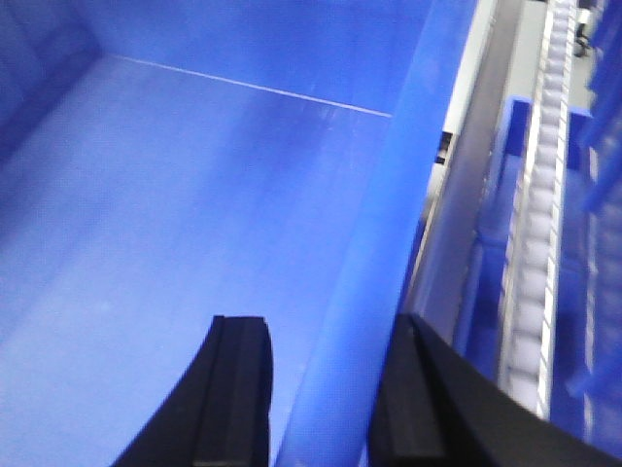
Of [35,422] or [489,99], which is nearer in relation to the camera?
[35,422]

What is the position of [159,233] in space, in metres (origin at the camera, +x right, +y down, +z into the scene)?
(-0.096, 0.010, 0.307)

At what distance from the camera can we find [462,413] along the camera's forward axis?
0.075 m

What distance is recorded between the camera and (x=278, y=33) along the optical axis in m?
0.317

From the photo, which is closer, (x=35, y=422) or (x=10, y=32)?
(x=35, y=422)

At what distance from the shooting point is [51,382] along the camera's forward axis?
0.259 m

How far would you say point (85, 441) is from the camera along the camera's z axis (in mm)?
249

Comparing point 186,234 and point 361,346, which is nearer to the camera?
point 361,346

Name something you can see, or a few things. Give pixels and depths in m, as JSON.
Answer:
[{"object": "bin floor", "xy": [166, 215], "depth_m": 0.315}]

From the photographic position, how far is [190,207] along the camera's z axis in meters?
0.319

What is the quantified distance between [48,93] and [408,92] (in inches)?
12.49

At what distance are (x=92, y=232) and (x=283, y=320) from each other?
140 mm

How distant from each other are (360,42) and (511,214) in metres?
0.246

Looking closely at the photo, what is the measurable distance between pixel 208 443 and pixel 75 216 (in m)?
0.289

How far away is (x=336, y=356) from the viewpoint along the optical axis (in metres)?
0.113

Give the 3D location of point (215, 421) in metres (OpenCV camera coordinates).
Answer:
(-0.016, 0.033, 0.079)

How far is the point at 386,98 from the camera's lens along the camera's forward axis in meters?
0.352

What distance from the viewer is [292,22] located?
12.22 inches
